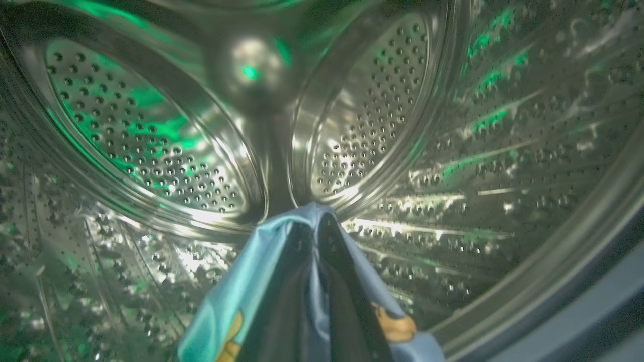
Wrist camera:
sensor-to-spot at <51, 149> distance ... 225 mm
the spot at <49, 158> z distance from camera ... 222 mm
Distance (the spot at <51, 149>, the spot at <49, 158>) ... 10 mm
